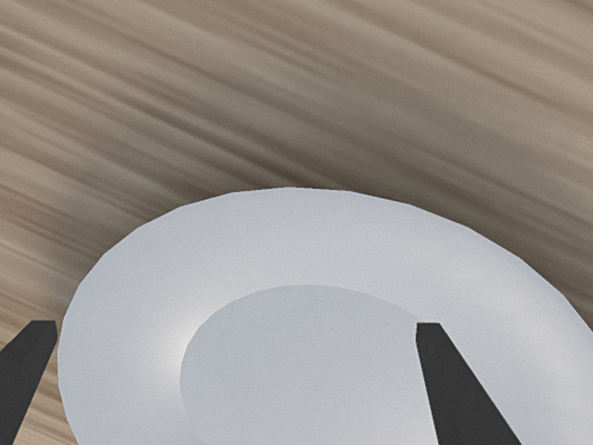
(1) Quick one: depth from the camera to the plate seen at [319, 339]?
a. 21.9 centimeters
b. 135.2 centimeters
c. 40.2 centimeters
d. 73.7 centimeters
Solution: a.
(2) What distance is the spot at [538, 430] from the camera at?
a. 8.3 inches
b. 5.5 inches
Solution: a.
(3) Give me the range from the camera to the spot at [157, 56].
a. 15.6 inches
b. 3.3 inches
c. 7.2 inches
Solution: c.
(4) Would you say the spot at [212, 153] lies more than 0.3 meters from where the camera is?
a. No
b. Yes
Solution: a.
